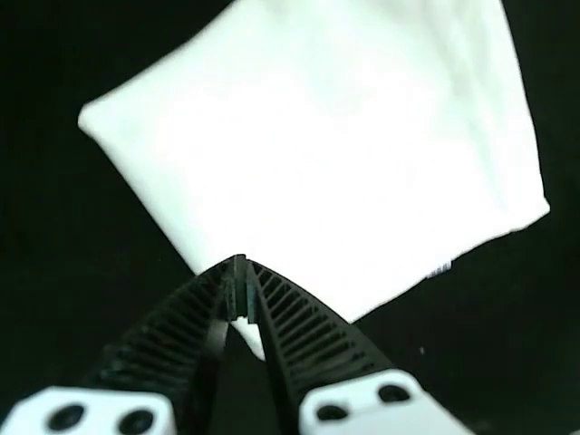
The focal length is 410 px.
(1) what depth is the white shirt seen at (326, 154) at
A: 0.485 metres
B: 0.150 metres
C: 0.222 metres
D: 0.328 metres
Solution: C
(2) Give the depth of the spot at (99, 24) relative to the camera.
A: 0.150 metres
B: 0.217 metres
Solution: B
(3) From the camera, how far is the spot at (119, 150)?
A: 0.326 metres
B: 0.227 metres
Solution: B
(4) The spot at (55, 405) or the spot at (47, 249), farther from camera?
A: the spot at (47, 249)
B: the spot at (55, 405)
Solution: A
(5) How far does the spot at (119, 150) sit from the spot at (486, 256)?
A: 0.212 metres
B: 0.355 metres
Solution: A
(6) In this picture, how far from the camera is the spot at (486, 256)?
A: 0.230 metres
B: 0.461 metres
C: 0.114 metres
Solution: A
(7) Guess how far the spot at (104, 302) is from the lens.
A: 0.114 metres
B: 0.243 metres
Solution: B
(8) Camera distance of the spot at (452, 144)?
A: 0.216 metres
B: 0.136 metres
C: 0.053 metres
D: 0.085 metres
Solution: A
